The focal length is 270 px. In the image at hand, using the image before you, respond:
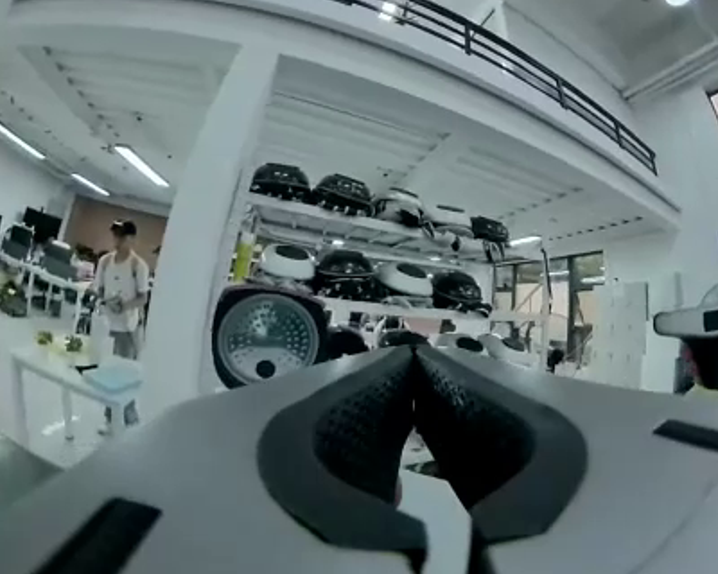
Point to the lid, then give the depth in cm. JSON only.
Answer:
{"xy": [266, 336], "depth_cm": 67.7}

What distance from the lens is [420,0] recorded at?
1489 mm

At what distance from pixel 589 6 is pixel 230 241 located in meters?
5.634

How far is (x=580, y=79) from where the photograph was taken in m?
2.301

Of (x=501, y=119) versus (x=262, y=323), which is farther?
(x=501, y=119)

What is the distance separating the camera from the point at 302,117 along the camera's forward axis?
6.940ft

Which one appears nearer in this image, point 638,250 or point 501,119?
point 501,119

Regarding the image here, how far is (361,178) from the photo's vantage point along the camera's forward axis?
3230 mm

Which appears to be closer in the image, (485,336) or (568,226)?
(485,336)

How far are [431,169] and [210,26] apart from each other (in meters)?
2.140

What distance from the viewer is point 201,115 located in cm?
223.4

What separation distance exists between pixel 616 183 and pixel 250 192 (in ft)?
10.452

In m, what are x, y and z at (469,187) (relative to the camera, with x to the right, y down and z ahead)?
(1.371, -1.217, 3.045)

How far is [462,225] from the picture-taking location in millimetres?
1471

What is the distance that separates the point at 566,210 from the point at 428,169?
227.7 cm

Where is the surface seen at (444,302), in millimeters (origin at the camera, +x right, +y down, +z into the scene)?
(495, 102, 1576)

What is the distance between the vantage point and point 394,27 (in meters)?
1.151

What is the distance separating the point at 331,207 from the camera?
129.7 centimetres
